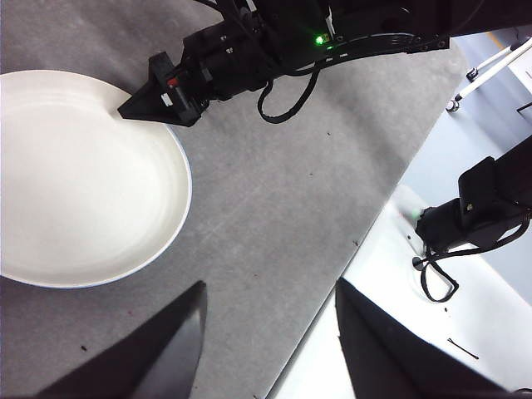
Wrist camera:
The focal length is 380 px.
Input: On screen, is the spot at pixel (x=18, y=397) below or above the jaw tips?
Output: The spot at pixel (x=18, y=397) appears below the jaw tips in the photo.
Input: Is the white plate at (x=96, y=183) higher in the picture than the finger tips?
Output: Yes.
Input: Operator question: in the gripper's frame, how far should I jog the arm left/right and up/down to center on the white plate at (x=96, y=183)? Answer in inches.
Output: It's 6.3 in left and 1.4 in down.
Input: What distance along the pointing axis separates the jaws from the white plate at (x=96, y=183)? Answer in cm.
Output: It's 22.0 cm.
